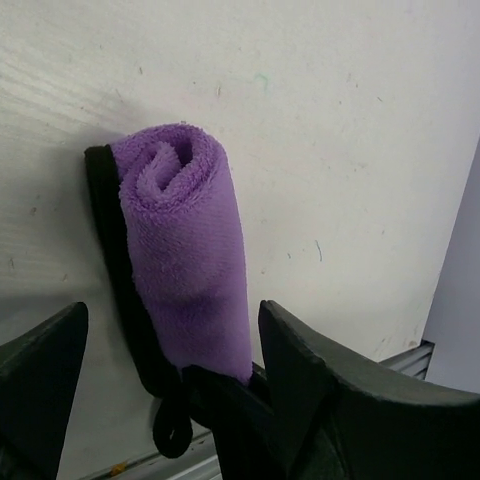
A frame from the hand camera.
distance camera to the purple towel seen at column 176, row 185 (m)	0.130
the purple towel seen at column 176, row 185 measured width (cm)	4.5
